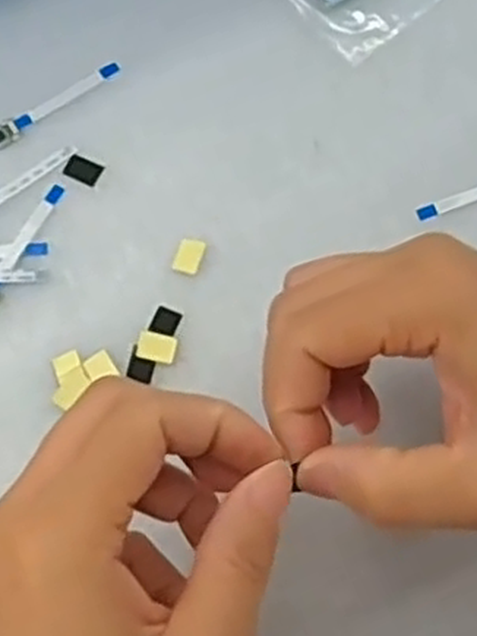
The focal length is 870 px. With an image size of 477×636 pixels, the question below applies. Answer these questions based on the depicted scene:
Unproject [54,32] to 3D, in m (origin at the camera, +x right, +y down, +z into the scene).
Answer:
(-0.078, -0.122, 0.372)

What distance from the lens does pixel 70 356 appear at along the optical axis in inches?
13.06

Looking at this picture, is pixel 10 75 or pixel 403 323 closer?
pixel 403 323

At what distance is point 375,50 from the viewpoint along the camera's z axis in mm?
362

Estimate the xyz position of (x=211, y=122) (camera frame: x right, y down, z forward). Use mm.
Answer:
(-11, -81, 357)

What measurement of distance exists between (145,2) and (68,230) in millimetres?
110

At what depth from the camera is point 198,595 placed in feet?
0.744

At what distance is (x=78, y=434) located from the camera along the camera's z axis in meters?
0.239

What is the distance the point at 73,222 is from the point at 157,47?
85 mm

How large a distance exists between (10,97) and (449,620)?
266 millimetres

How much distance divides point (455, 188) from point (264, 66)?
95mm

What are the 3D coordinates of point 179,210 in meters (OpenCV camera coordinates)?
(-0.023, -0.043, 0.348)

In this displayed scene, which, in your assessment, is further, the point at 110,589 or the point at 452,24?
the point at 452,24

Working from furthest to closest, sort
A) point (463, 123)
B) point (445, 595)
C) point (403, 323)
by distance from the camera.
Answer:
point (463, 123), point (445, 595), point (403, 323)

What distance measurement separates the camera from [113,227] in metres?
0.345

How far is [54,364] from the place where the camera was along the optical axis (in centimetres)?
33.1

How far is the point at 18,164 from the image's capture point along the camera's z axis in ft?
1.161

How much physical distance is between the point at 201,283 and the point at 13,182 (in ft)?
0.283

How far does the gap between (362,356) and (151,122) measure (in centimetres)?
16.1

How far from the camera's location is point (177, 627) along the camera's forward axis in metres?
0.223

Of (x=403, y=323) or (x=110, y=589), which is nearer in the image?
(x=110, y=589)

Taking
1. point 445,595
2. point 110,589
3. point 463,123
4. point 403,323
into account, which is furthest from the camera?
point 463,123

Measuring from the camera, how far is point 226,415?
24.8 centimetres
